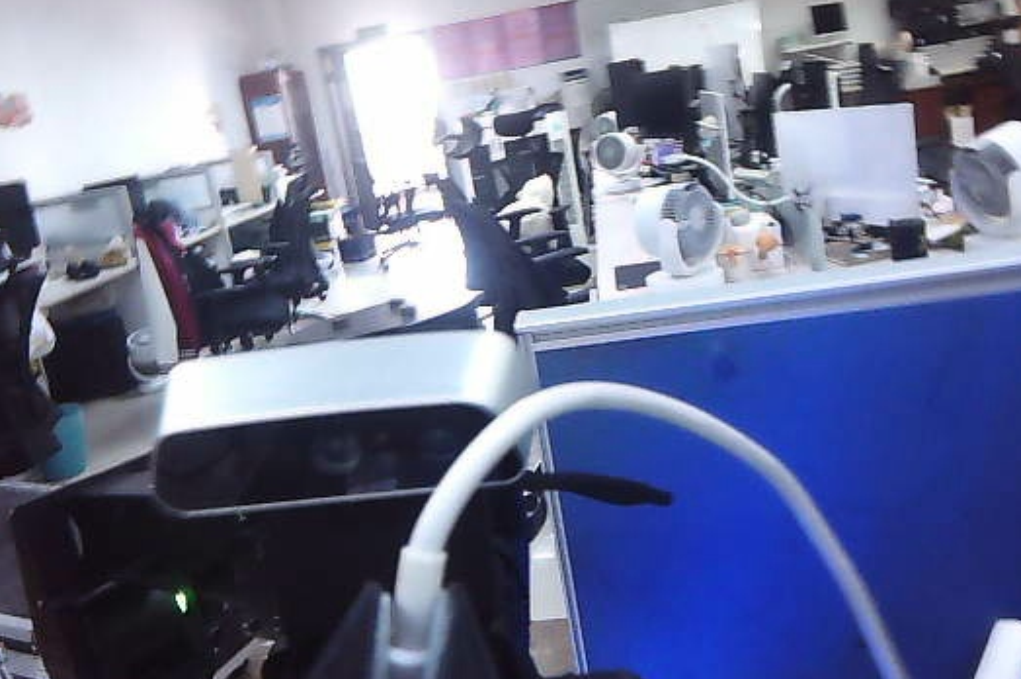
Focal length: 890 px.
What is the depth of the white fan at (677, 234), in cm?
231.6
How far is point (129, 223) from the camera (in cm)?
454.7
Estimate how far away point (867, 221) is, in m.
2.399
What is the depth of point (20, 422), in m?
2.920
